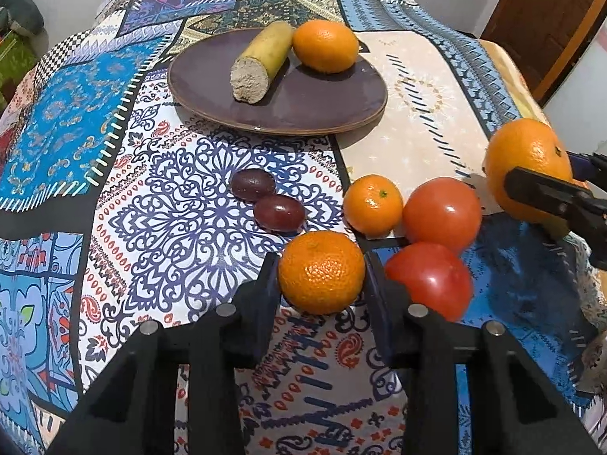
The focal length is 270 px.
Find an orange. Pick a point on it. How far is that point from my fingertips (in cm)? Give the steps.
Where the fingertips would meet: pixel (323, 261), depth ~ 13.1 cm
Orange: pixel (321, 271), depth ~ 9.7 cm
Forward = object depth - fingertip depth = 9.7 - 13.1 = -3.4 cm
Right of the fingertips ~ -0.1 cm
Down from the fingertips ~ -0.5 cm
Total distance = sqrt(forward**2 + right**2 + down**2) = sqrt((-3.4)**2 + (-0.1)**2 + (-0.5)**2) = 3.4 cm
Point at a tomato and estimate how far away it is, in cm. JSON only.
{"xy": [436, 279], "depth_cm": 10.1}
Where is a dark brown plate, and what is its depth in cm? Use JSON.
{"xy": [304, 102], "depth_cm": 20.6}
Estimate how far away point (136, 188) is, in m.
0.139
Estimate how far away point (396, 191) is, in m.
0.144
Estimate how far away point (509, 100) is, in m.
0.256
